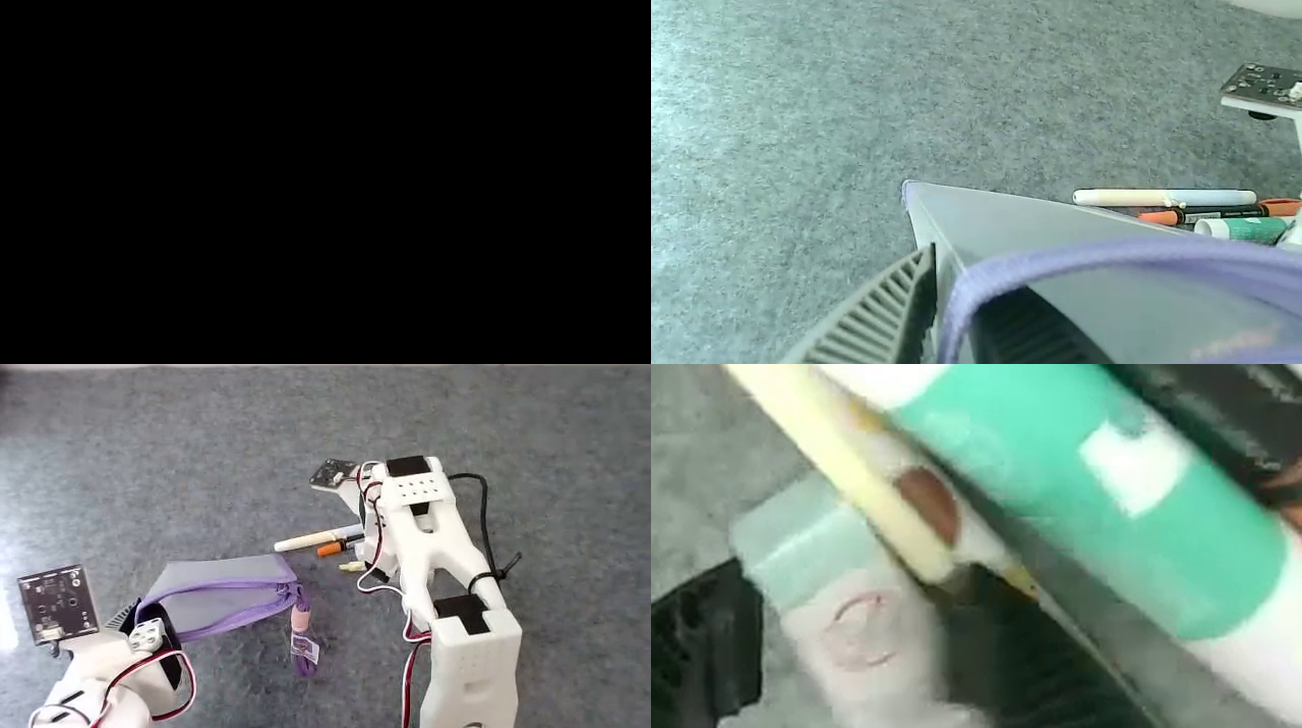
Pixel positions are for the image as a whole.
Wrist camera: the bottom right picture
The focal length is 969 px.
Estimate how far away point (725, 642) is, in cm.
11.6
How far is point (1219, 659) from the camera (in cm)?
11.0
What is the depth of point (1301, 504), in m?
0.104
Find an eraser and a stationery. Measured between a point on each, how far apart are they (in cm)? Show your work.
Eraser: at (874, 672), depth ≈ 11.8 cm
Stationery: at (1070, 443), depth ≈ 9.6 cm
Offset across the image ≈ 3.4 cm
Depth offset = 11.8 - 9.6 = 2.2 cm
Distance = √(offset across the image² + depth offset²) = √(3.4² + 2.2²) = 4.0 cm
